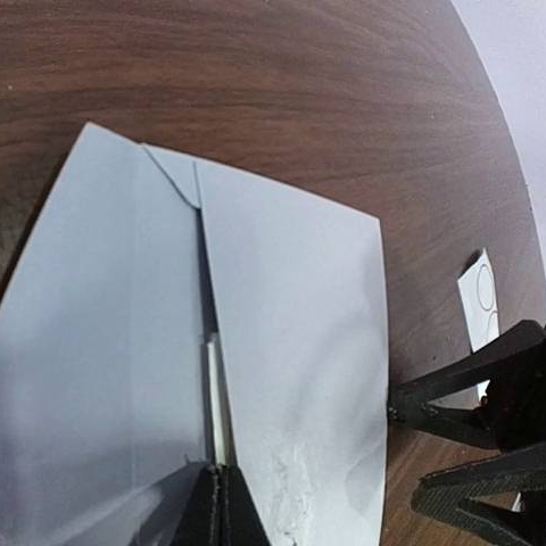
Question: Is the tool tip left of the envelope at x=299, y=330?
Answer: yes

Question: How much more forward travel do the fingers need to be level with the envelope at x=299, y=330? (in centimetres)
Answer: 3.7

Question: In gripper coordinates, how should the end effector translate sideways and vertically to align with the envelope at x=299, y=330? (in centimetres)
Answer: 2.4 to the right and 2.6 up

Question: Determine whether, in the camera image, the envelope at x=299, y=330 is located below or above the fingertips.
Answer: above

